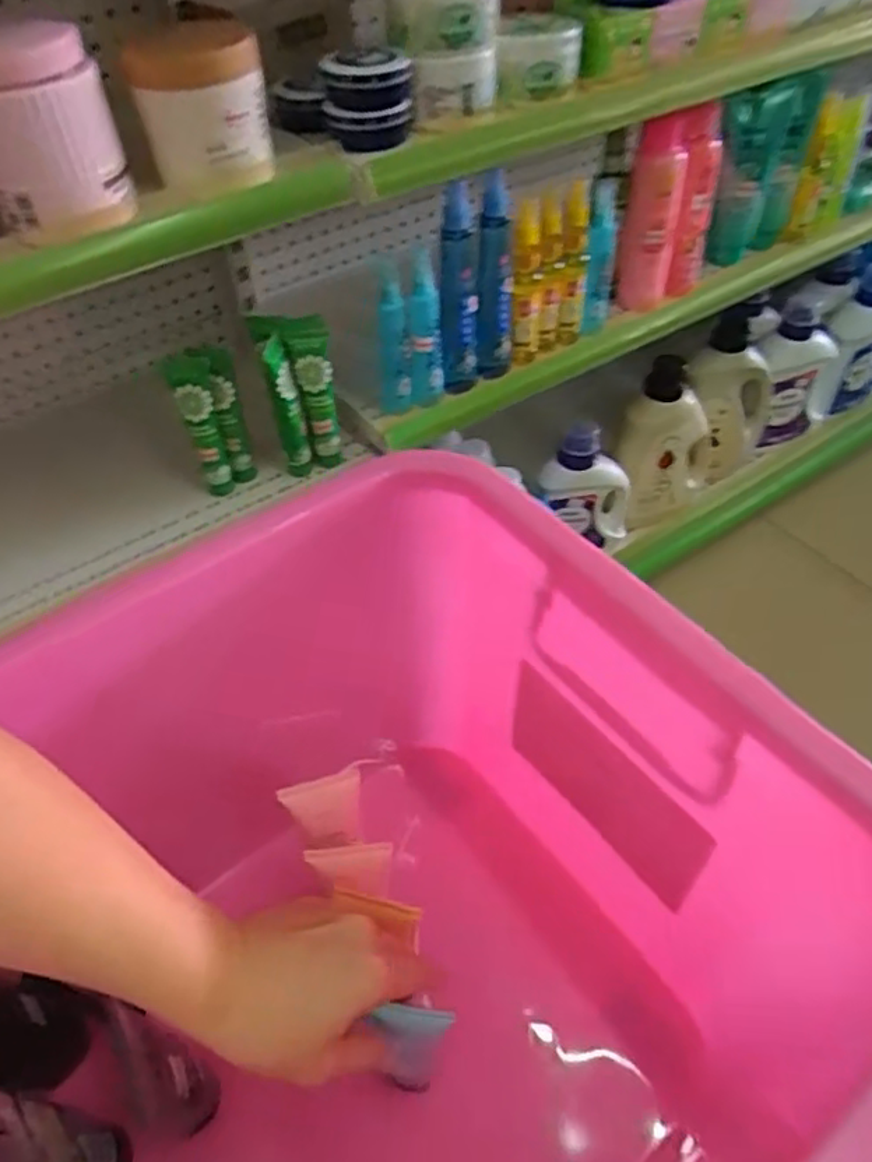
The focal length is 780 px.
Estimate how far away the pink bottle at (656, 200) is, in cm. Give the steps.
Endpoints: (668, 115), (635, 312)
True size ≈ 24.1 cm
Size in the image = sqrt((668 - 635)^2 + (312 - 115)^2) = 200 px
Depth = focal length * true size / size in the image = 780 * 24.1 / 200 = 94.0 cm
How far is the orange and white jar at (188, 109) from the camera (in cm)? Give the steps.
Endpoints: (178, 22), (225, 192)
True size ≈ 13.9 cm
Size in the image = sqrt((225 - 178)^2 + (192 - 22)^2) = 176 px
Depth = focal length * true size / size in the image = 780 * 13.9 / 176 = 61.6 cm
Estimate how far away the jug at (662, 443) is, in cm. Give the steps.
Endpoints: (656, 358), (678, 510)
True size ≈ 24.0 cm
Size in the image = sqrt((678 - 656)^2 + (510 - 358)^2) = 154 px
Depth = focal length * true size / size in the image = 780 * 24.0 / 154 = 121.6 cm
